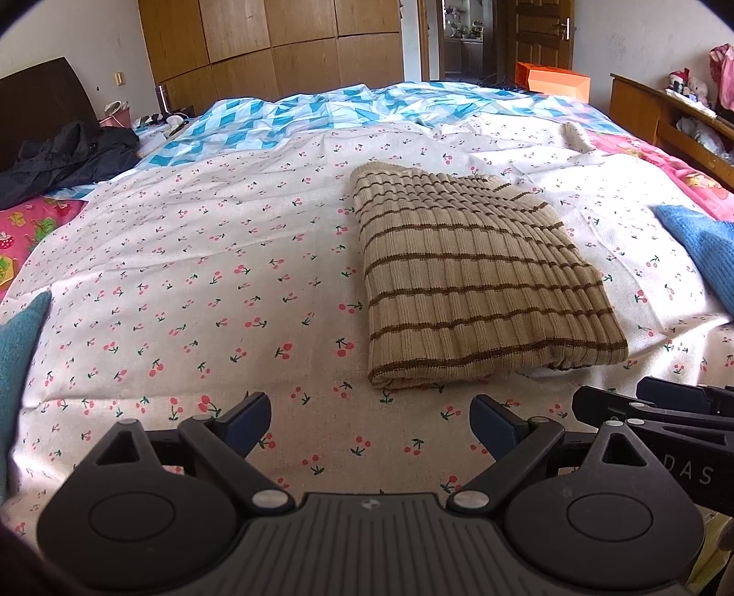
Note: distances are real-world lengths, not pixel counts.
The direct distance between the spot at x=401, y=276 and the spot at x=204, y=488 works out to 18.8 cm.
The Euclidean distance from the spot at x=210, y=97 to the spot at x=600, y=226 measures 239.3 cm.
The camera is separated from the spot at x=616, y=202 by 34.4 cm.
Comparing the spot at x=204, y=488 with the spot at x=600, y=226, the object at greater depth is the spot at x=600, y=226.
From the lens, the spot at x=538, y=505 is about 5.2 cm away.
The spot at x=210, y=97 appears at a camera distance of 175.1 cm.
